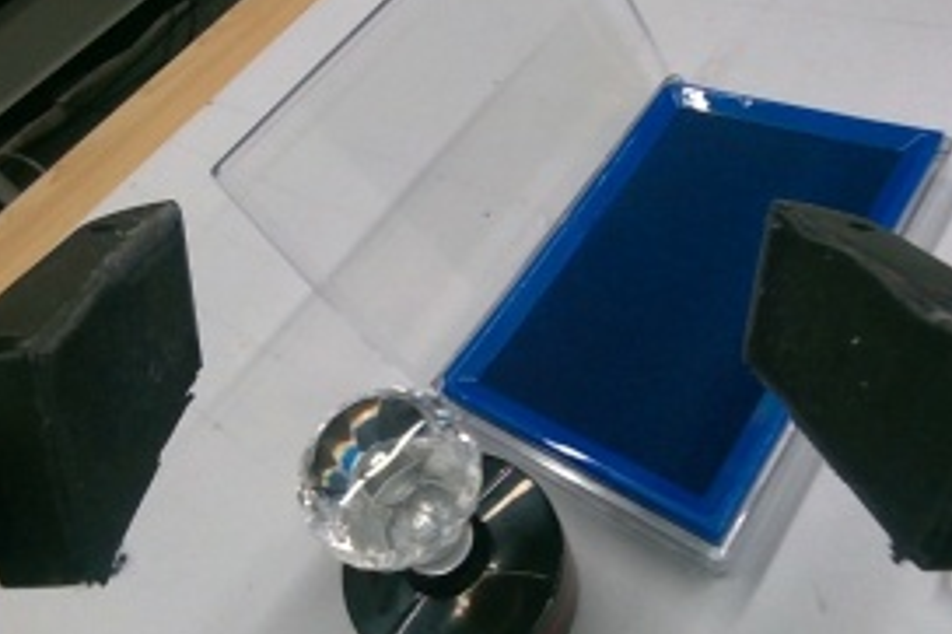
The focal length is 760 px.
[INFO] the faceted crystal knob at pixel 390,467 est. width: 0.03 metres
